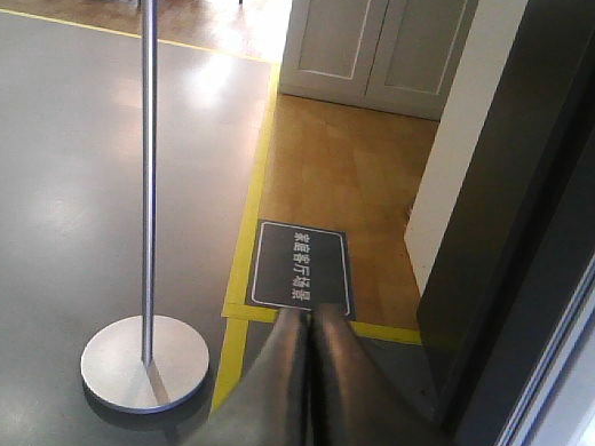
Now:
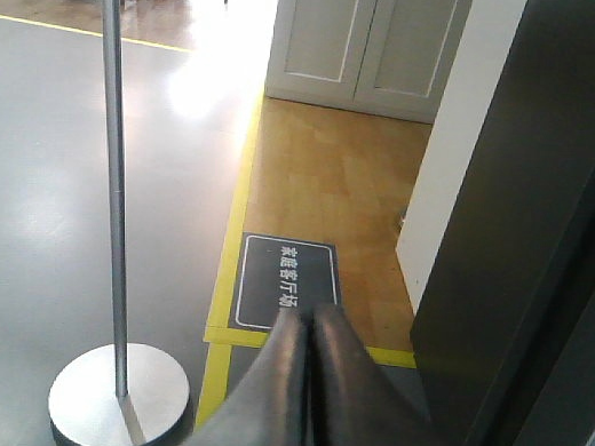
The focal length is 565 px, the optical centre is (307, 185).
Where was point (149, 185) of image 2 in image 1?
[168, 174]
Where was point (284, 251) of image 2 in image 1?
[297, 236]
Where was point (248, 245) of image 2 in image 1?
[263, 231]
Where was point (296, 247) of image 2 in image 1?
[309, 234]
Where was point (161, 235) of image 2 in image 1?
[181, 220]
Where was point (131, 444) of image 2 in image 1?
[156, 403]
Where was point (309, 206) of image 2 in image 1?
[321, 196]
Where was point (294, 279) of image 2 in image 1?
[307, 263]
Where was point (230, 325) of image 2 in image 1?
[247, 302]
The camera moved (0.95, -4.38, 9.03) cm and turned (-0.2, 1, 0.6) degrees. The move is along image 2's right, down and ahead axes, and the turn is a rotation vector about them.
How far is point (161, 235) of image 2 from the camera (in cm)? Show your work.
Match in image 1: (181, 220)
Lens distortion: small
With the camera's turn undone = (181, 220) rotated by (0.2, -1, -0.6) degrees = (171, 220)
Shift in y = 220 − 235 = -15 px
Pixels from centre = 220 − 185 = 35 px
Depth = (focal length × move down − pixels from centre × move ahead) / shift = (565 × (-4.38) − 35 × 9.03) / (-15) = (-2474.7 − 316.05) / (-15) = -2790.75 / (-15) = 186.1 cm
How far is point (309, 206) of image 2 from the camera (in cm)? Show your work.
Match in image 1: (321, 196)
Lens distortion: small
With the camera's turn undone = (321, 196) rotated by (0.2, -1, -0.6) degrees = (311, 194)
Shift in y = 194 − 206 = -12 px
Pixels from centre = 194 − 185 = 9 px
Depth = (focal length × move down − pixels from centre × move ahead) / shift = (565 × (-4.38) − 9 × 9.03) / (-12) = (-2474.7 − 81.27) / (-12) = -2555.97 / (-12) = 213.0 cm
